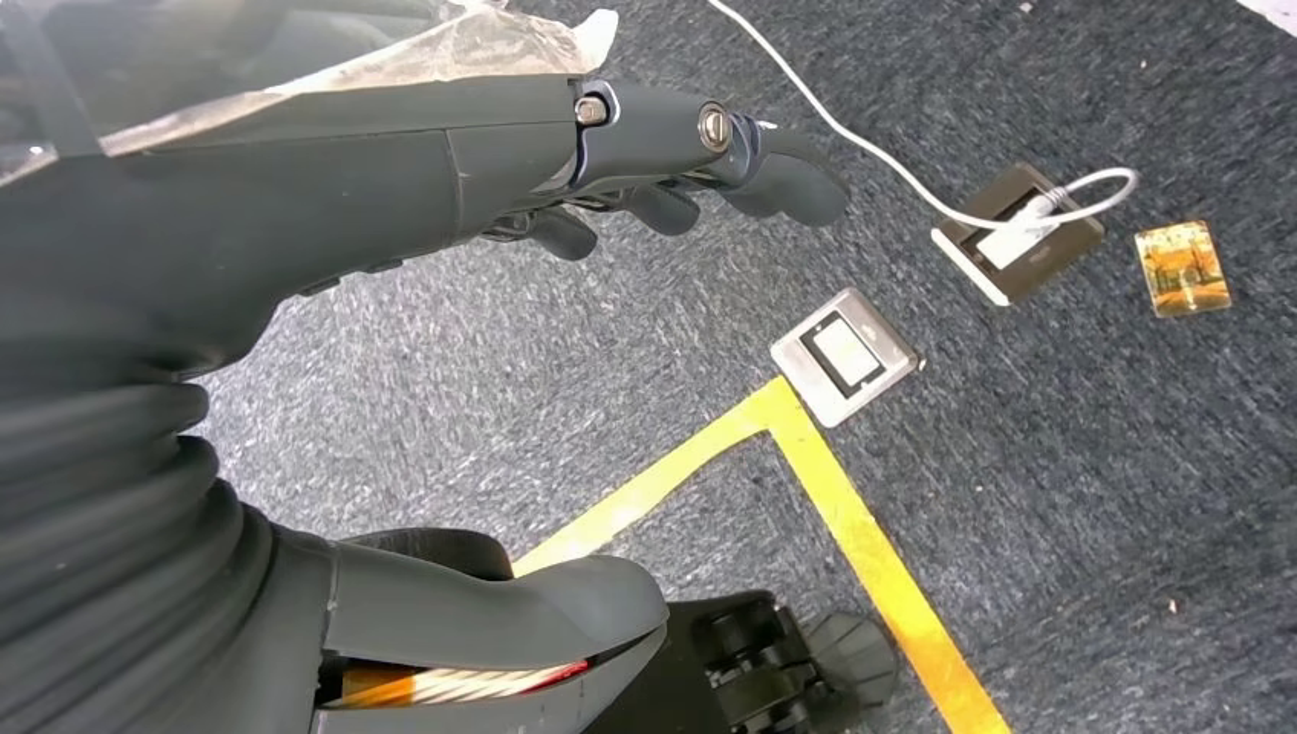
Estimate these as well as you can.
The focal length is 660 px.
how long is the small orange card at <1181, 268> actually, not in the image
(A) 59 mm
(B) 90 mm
(B) 90 mm
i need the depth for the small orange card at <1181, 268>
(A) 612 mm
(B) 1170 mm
(A) 612 mm
